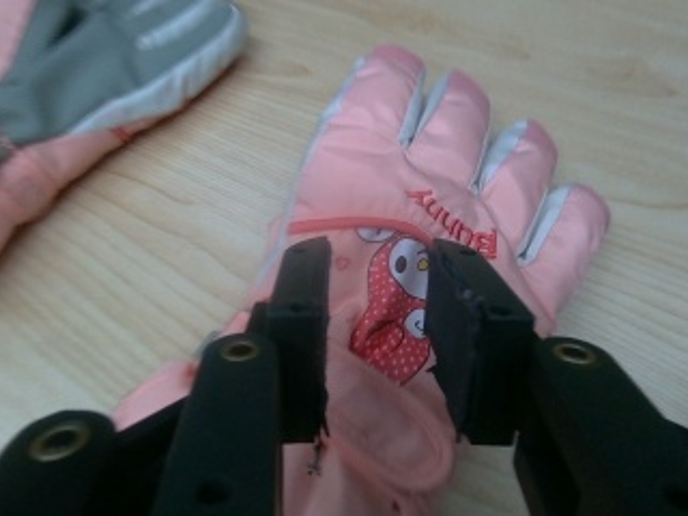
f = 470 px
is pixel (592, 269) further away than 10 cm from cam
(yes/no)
Yes
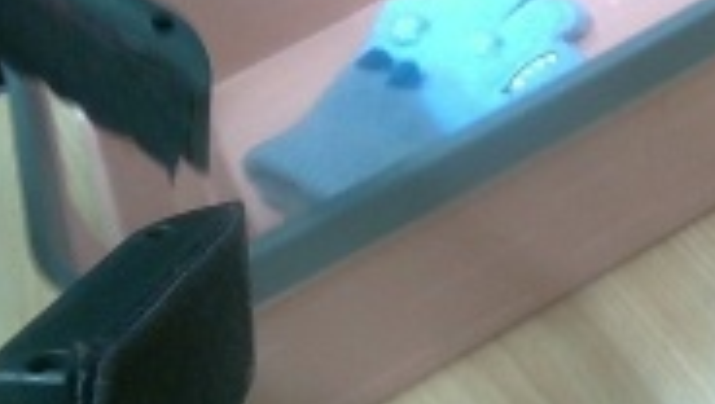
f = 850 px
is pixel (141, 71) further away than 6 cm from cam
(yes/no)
Yes
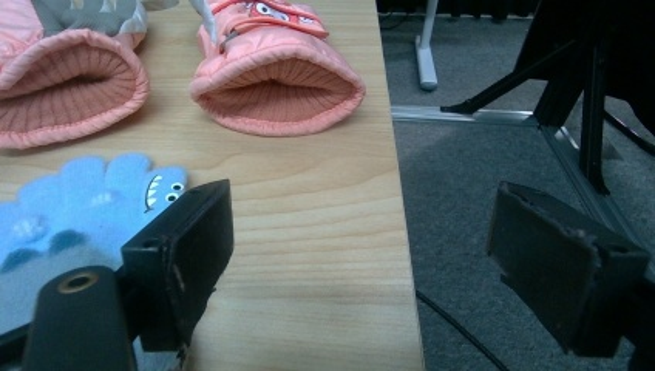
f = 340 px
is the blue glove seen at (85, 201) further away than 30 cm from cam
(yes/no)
No
